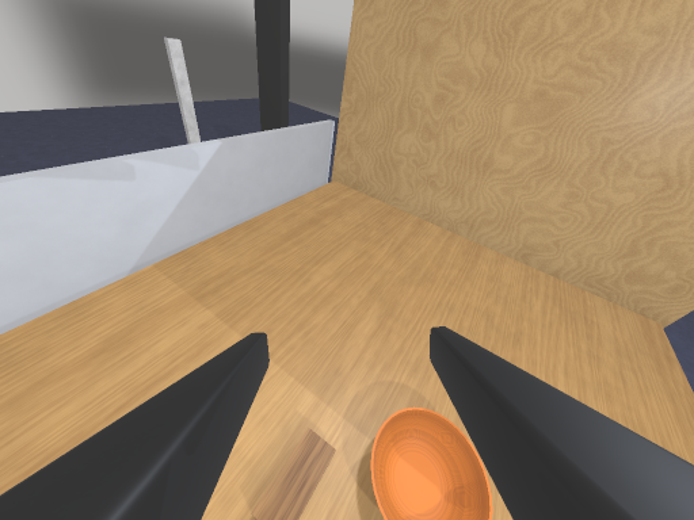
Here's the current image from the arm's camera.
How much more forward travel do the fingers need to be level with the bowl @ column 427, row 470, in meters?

0.184

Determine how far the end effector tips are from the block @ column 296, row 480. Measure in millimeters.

293

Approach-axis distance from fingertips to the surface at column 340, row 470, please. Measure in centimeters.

17.6

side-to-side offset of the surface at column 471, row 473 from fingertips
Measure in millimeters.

154 to the right

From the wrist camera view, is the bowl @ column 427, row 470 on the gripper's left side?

no

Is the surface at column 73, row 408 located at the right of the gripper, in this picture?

no

